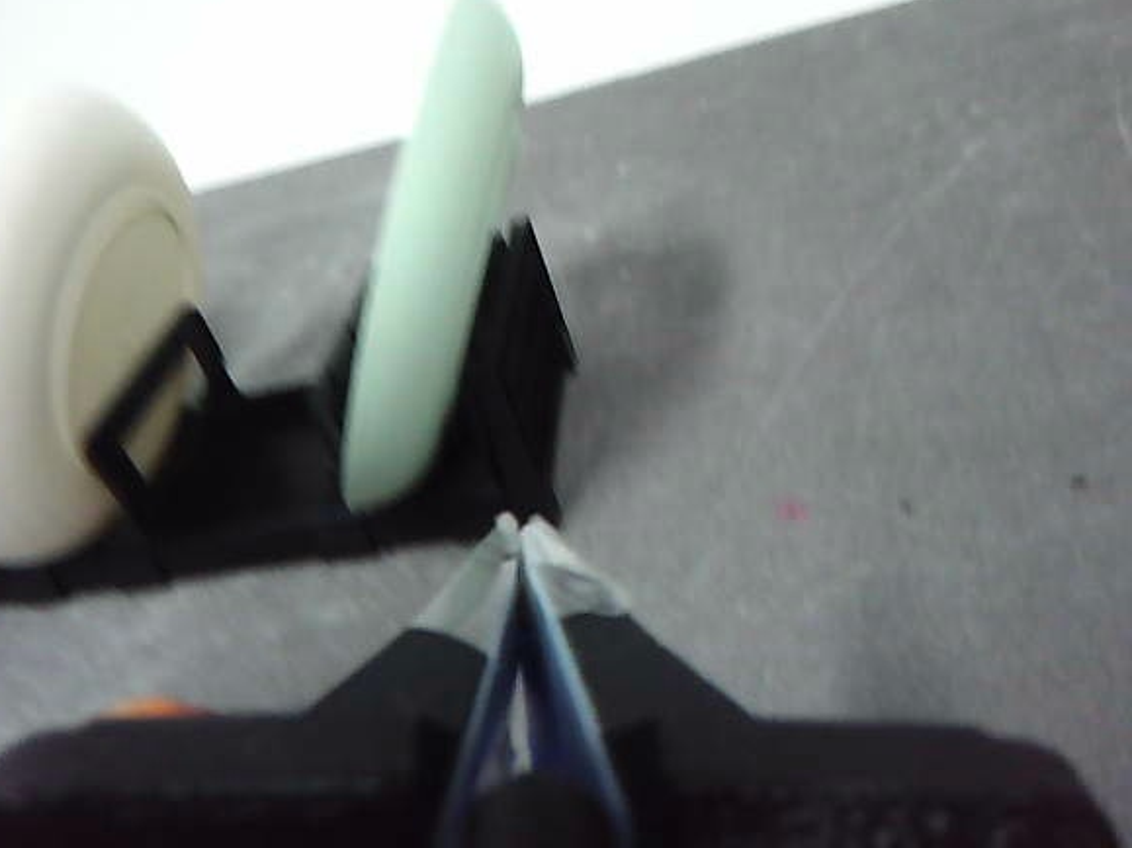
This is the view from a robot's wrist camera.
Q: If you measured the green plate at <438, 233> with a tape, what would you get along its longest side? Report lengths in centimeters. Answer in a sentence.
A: Along its longest axis, the green plate at <438, 233> measures 17.7 cm.
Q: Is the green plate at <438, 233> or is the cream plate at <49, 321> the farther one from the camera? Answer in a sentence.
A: Comparing the cream plate at <49, 321> and the green plate at <438, 233>, the more distant object is the cream plate.
